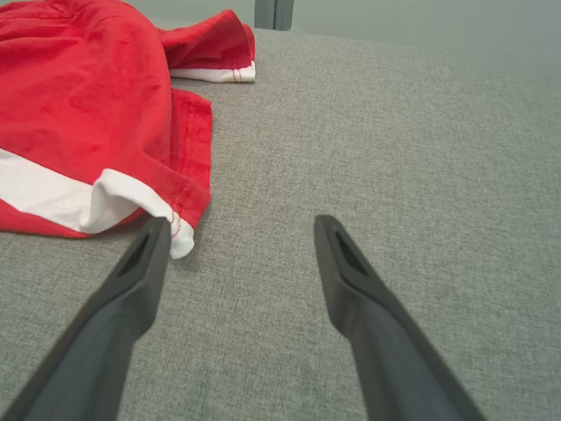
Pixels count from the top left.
- What depth does the camera see the spot at (554, 261) at?
- 208mm
- Roughly how far is the spot at (447, 342) from the spot at (47, 138) in the actual scene?
- 243mm
- In terms of depth, which comes first from the camera: the spot at (447, 342) or the spot at (389, 36)?
- the spot at (447, 342)
- I need to know: is the spot at (382, 213) over 100mm from the camera? Answer yes or no.
- yes
- Is the spot at (47, 138) further back in the scene than the spot at (486, 339)? Answer yes or no.
- yes
- The spot at (208, 159) — depth?
- 220mm
- What's the 3D distance the spot at (208, 159) to the spot at (554, 261)?
- 194mm
